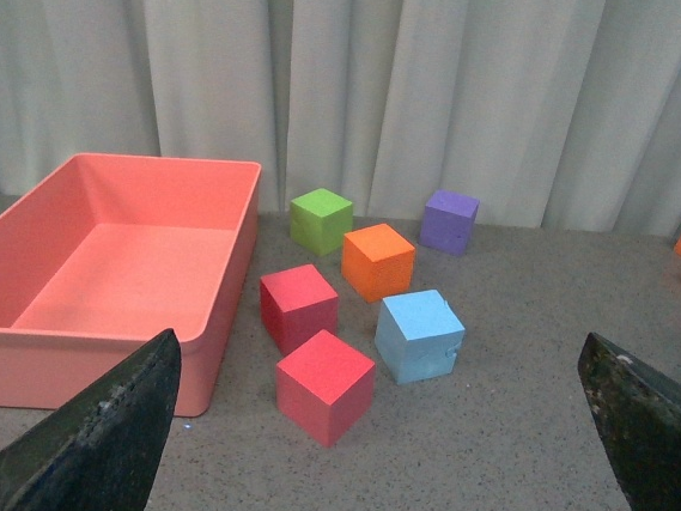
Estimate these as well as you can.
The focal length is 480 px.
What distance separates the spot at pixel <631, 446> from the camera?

3.3 in

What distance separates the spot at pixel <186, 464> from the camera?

14.5 in

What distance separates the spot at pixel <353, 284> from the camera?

22.7 in

